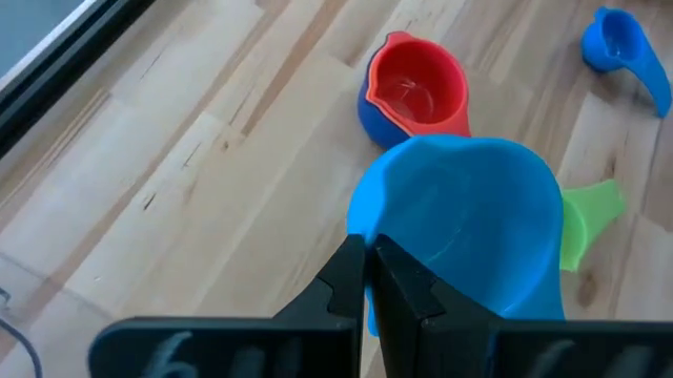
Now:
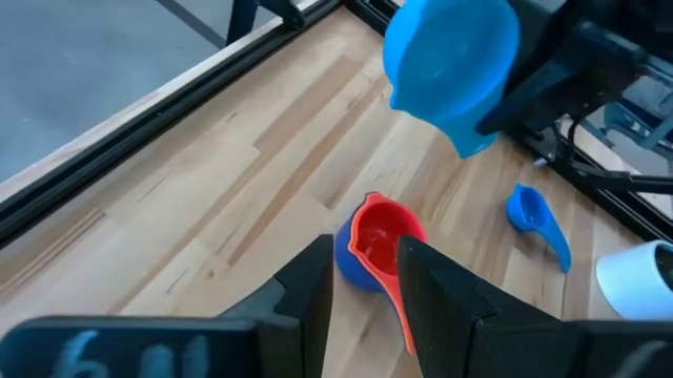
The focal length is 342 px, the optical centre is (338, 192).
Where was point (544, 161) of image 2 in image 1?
out of view
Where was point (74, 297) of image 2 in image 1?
[98, 174]
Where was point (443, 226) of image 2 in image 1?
[493, 74]
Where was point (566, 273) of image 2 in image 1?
[662, 119]
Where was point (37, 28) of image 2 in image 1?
out of view
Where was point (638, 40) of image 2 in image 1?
out of view
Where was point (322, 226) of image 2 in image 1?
[343, 87]
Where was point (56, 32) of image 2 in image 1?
out of view
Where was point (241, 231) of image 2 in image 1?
[252, 98]
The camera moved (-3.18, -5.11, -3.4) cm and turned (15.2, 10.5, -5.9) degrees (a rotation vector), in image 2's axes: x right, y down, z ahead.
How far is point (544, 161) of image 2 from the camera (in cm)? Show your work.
Match in image 1: out of view, so can't triangulate
Depth by eye ≈ 55.5 cm
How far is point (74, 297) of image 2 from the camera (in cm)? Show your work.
Match in image 1: (98, 174)
Lens distortion: small
With the camera's turn undone = (98, 174) rotated by (-15.2, -10.5, 5.9) degrees = (-16, 238)
Disparity in x = -16 - 74 = -90 px
Pixels from centre = -16 - 338 = -354 px
Depth = (focal length · move right - pixels from centre · move ahead) / disparity = (342 · (-3.18) - (-354) · (-3.4)) / (-90) = (-1087.56 - 1203.6) / (-90) = -2291.16 / (-90) = 25.5 cm
